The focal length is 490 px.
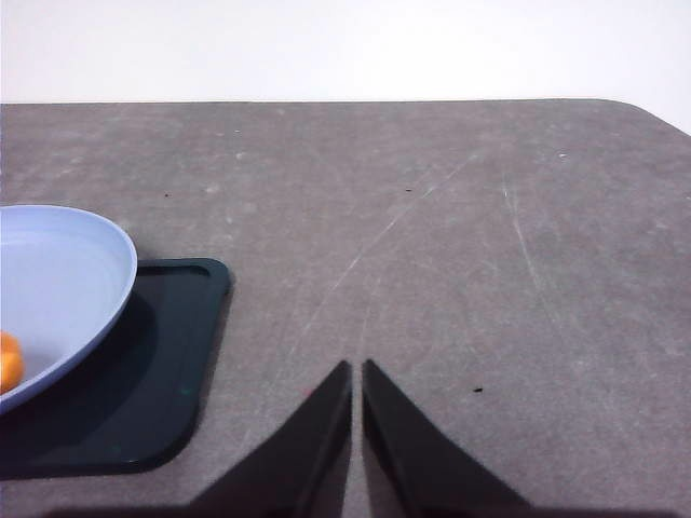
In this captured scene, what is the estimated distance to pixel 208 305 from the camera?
31.0cm

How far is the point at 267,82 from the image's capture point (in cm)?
67.7

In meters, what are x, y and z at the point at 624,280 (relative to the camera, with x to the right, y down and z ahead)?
(0.194, 0.016, 0.351)

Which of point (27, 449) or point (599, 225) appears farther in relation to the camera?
point (599, 225)

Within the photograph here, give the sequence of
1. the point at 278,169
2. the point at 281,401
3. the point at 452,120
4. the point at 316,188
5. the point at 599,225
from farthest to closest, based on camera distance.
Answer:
the point at 452,120 → the point at 278,169 → the point at 316,188 → the point at 599,225 → the point at 281,401

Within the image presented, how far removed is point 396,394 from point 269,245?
0.967 ft

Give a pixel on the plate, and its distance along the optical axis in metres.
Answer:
[54, 281], 0.327 metres

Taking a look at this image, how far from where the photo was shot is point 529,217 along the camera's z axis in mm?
425

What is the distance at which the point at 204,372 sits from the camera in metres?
0.264

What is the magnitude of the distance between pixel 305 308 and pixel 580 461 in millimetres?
177

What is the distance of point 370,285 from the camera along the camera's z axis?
341 millimetres

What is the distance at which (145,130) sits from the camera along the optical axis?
588 mm

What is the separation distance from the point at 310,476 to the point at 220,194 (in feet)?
1.339

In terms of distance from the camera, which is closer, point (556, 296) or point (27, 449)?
point (27, 449)

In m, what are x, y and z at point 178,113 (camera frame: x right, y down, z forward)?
(-0.230, -0.188, 0.640)

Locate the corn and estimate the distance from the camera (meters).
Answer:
(9, 362), 0.232 meters

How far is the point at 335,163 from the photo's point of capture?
1.690ft

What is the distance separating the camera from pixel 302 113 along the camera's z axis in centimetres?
65.1

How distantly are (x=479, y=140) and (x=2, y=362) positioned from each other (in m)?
0.506
